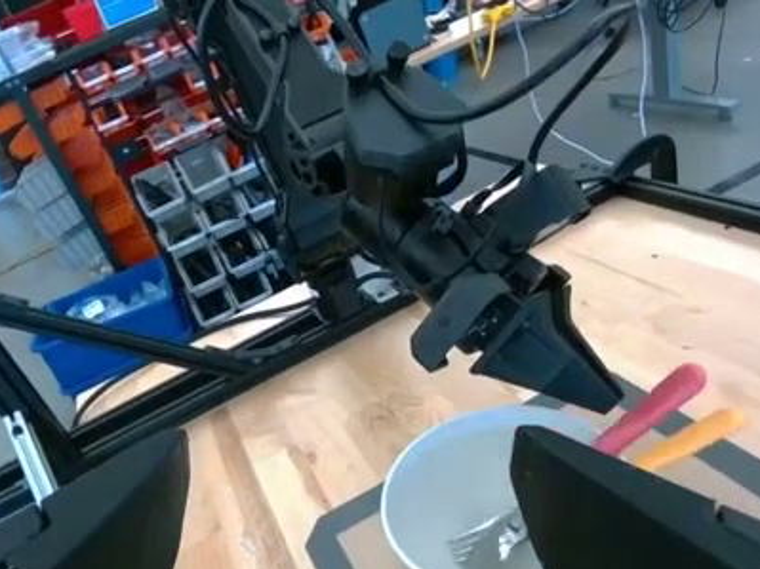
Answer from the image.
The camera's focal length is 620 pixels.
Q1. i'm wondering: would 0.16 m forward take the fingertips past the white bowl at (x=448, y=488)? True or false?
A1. false

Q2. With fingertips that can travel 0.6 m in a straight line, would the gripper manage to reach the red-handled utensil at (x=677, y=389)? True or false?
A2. true

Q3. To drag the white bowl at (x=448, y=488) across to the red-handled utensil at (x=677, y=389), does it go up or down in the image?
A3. up

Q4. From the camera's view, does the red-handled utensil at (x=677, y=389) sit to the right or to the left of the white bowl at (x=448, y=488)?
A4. right

